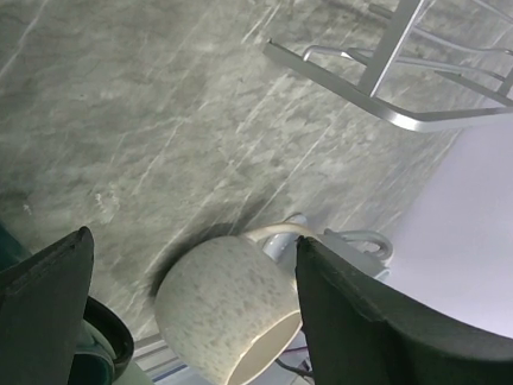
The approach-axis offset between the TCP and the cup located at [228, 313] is 4.5 cm.
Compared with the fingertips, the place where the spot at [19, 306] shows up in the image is lower.
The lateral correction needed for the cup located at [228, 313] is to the right.
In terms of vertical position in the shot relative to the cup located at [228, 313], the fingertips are further up.
